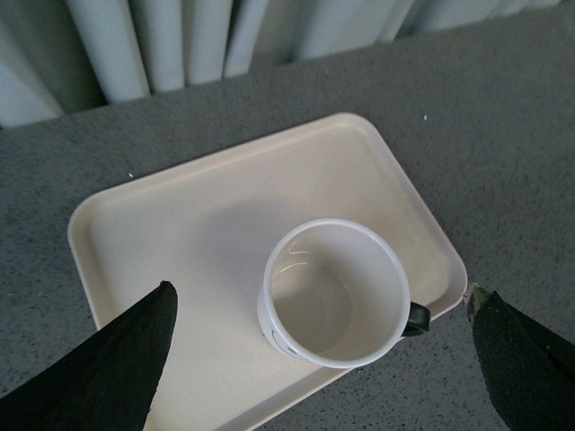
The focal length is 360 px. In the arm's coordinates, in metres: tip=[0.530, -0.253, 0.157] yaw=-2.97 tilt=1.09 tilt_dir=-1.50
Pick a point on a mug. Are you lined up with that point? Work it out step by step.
Mug: pixel (336, 307)
Where the gripper would land, going straight down: (243, 387)
Gap right in the picture ≈ 0.073 m
Gap up in the picture ≈ 0.062 m
Picture right, in the arm's axes = (cos(yaw), sin(yaw)) = (cos(-2.97), sin(-2.97)) = (-0.985, -0.171)
Picture up, in the arm's axes = (-sin(yaw), cos(yaw)) = (0.171, -0.985)
Move = gap right × picture right + gap up × picture up = 0.073 × (-0.985, -0.171) + 0.062 × (0.171, -0.985) = (-0.061, -0.074) m
New position = tip + move = (0.530, -0.253) + (-0.061, -0.074) = (0.469, -0.327) m
Distance to move = √((-0.061)² + (-0.074)²) = 0.096 m
Lined up (within 0.02 m)? 0.096 ≥ 0.02, so no
